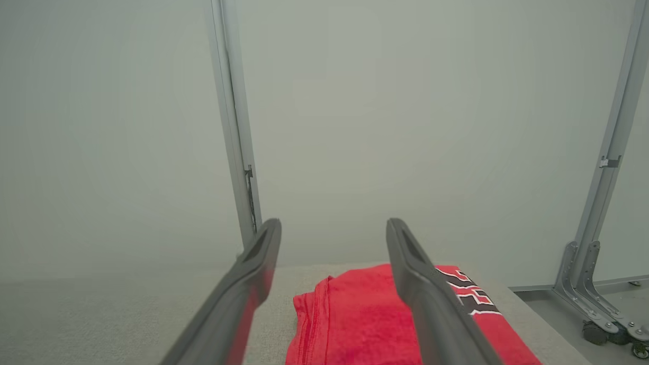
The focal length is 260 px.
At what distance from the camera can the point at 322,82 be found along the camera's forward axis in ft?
2.195

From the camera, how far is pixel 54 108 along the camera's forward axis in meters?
0.674

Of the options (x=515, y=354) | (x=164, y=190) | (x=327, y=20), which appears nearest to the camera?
(x=515, y=354)

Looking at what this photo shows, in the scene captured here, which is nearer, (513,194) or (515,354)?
(515,354)

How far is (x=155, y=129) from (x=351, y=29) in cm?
55.5

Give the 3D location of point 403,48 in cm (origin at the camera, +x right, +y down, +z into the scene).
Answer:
(19.2, -32.4, 65.1)

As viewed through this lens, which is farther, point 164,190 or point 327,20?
point 164,190

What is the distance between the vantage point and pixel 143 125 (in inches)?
27.18

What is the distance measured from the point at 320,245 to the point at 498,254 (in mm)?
558

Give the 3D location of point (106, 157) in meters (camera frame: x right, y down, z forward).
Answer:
(-0.591, -0.067, 0.708)

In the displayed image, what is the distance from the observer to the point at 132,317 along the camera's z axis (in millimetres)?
339

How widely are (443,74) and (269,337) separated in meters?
0.687

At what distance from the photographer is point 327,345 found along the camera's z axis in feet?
0.734

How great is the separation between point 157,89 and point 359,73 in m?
0.507

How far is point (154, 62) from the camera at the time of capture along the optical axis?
0.654 metres

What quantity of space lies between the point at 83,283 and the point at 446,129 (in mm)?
852

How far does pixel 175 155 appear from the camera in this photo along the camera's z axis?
0.711m

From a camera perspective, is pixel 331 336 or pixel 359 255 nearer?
pixel 331 336

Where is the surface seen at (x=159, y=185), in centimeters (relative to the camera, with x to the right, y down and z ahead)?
(-46.1, 0.8, 72.9)

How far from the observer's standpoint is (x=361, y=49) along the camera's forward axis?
0.651m

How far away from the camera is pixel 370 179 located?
727mm

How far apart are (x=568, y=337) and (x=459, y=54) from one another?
86.4cm

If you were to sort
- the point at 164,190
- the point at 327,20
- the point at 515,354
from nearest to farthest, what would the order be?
the point at 515,354 < the point at 327,20 < the point at 164,190
